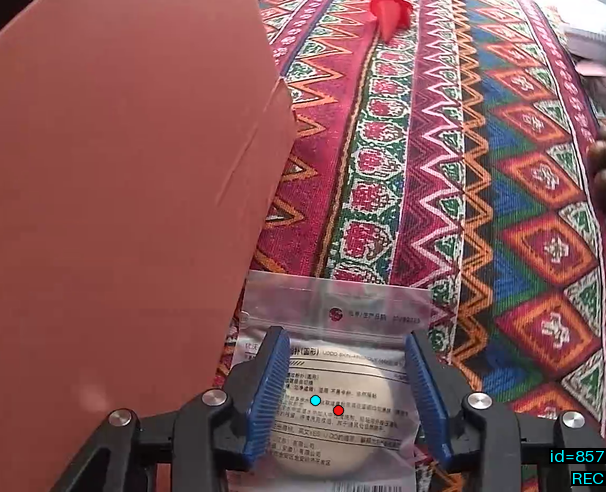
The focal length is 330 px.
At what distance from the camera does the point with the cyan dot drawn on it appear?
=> 11.9 cm.
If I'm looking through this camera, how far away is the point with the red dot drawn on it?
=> 11.6 cm.
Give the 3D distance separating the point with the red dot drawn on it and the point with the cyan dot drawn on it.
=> 1.0 cm.
